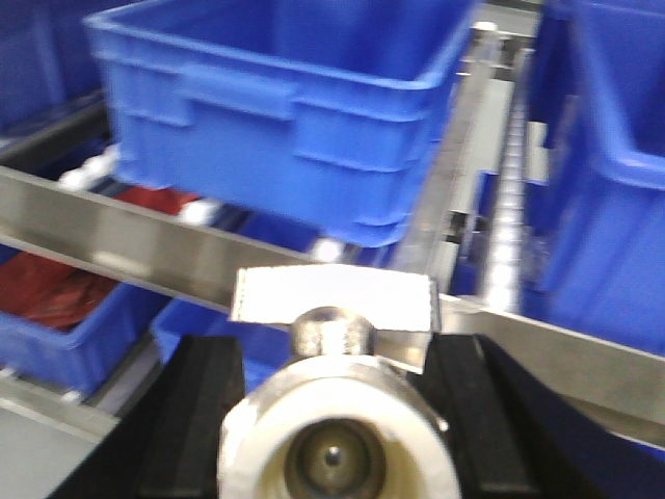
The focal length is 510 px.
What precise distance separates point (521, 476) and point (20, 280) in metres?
1.164

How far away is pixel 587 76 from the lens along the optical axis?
444 millimetres

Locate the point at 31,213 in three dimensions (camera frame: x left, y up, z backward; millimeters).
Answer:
(314, 20, -545)

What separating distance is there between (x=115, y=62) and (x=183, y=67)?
7.3 cm

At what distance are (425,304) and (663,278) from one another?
0.339m

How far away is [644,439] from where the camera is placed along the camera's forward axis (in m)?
0.435

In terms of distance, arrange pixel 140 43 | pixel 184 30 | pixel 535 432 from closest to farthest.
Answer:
1. pixel 535 432
2. pixel 140 43
3. pixel 184 30

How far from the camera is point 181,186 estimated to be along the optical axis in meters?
0.534

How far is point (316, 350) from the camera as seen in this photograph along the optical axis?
0.346 ft

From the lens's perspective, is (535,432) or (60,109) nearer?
(535,432)

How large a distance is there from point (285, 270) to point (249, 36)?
70.4 cm

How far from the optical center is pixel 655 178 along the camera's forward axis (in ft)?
1.054

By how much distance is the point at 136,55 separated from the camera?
456mm

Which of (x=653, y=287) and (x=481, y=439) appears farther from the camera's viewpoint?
(x=653, y=287)

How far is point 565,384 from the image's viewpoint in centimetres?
42.9

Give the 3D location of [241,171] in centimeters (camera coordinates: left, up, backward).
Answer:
(8.7, 6.0, -49.8)

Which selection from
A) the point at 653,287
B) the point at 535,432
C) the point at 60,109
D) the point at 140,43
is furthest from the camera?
the point at 60,109

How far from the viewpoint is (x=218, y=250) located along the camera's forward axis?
48.6 centimetres

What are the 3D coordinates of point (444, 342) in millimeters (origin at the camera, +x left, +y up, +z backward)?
(-24, -23, -109)

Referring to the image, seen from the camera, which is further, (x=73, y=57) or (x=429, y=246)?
(x=73, y=57)

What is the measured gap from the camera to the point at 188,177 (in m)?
0.524

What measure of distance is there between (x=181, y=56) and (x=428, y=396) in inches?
15.98

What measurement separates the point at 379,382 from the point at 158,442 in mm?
38
